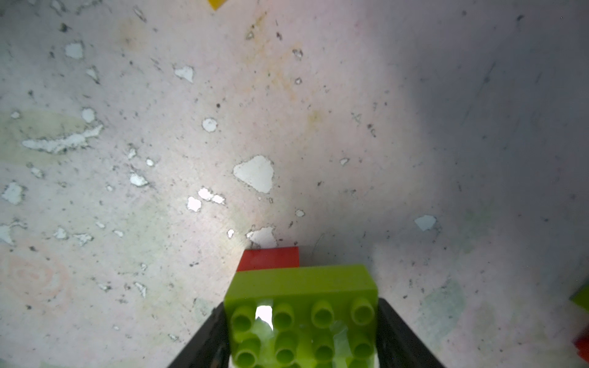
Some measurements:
How far is the lime studded plastic brick @ (300, 315) from the end of the gripper fingers? I need it in cm. Just the number.
1.4

